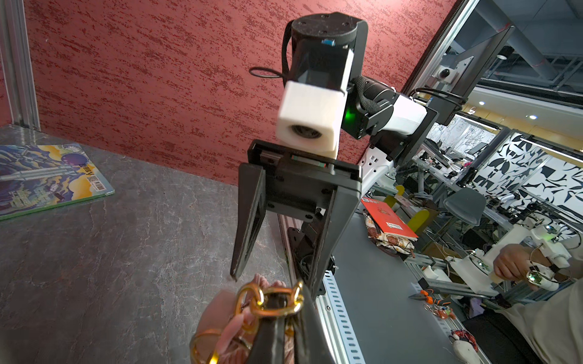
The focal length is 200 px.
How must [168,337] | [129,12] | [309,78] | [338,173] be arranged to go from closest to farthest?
[309,78]
[338,173]
[168,337]
[129,12]

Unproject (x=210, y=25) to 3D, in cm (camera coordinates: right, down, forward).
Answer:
(-20.3, -37.6, 52.9)

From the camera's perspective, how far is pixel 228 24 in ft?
1.755

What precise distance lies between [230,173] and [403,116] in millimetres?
580

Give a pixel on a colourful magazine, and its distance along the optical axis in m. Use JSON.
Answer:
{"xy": [47, 177], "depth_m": 0.427}

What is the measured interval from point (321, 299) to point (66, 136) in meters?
0.836

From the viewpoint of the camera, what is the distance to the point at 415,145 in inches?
16.74

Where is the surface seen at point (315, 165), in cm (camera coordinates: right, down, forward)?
(2.2, -1.2, 17.4)

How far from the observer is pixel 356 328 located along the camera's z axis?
1.551 ft

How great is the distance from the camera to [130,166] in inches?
22.18

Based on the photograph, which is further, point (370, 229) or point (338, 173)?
point (370, 229)

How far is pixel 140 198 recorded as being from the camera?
49.7cm

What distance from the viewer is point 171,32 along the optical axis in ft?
1.717

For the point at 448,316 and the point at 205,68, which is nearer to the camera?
the point at 205,68

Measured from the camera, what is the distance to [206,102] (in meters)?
0.619

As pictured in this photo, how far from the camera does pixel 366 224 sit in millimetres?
823

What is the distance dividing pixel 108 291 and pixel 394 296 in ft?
2.261

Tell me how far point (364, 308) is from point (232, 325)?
21.61 inches
